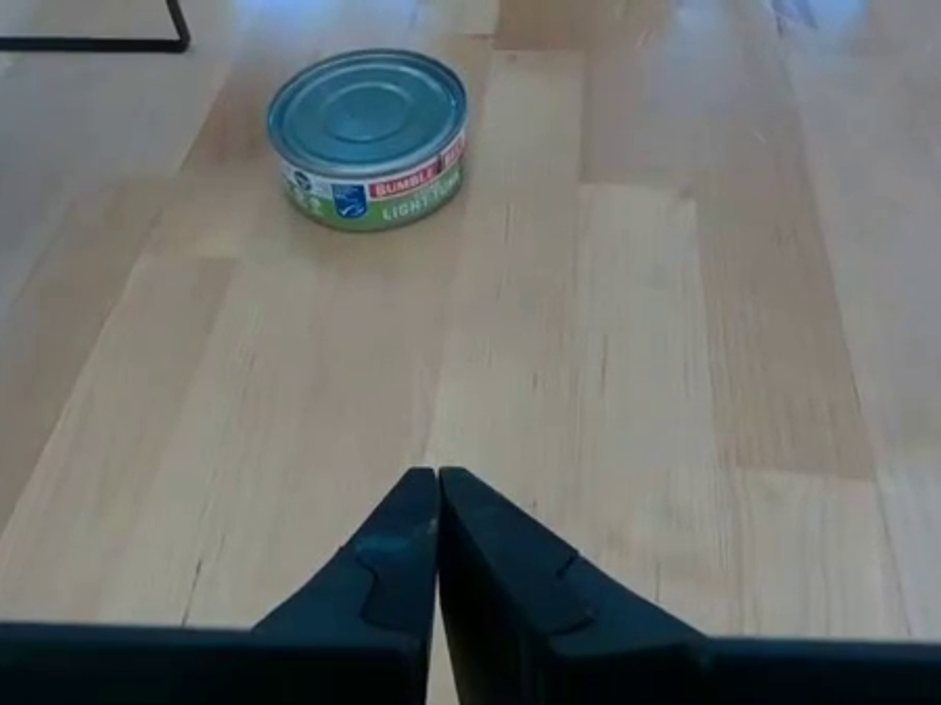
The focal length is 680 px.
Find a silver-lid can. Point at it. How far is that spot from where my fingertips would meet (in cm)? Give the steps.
Where the fingertips would meet: pixel (434, 501), depth: about 11.0 cm
Silver-lid can: pixel (366, 139), depth: about 27.0 cm
Ahead = object depth - fingertip depth = 27.0 - 11.0 = 16.0 cm
Right of the fingertips: about -1.2 cm
Down from the fingertips: about -11.7 cm
Total distance = sqrt(ahead^2 + right^2 + down^2) = sqrt(16.0^2 + (-1.2)^2 + (-11.7)^2) = 19.9 cm
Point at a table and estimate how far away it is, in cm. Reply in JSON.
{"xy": [701, 314], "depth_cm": 23.9}
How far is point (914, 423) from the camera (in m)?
0.208
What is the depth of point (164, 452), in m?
0.234
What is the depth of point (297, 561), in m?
0.207
